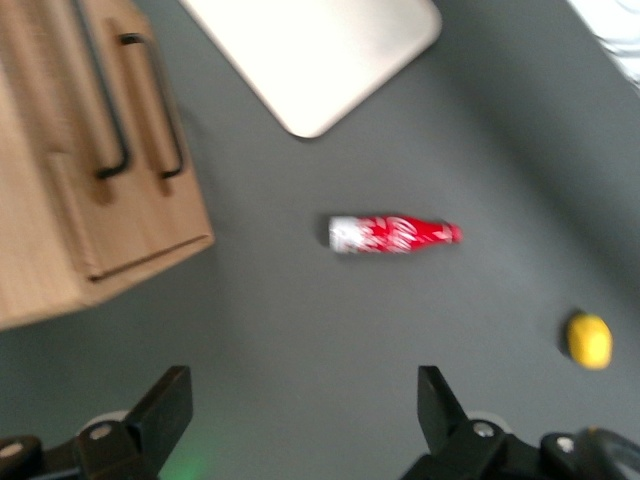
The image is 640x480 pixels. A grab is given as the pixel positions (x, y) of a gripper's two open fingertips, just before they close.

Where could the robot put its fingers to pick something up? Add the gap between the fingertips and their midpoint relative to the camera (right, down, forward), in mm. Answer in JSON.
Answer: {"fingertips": [[394, 255], [395, 210]], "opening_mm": 69, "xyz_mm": [107, -11, 588]}

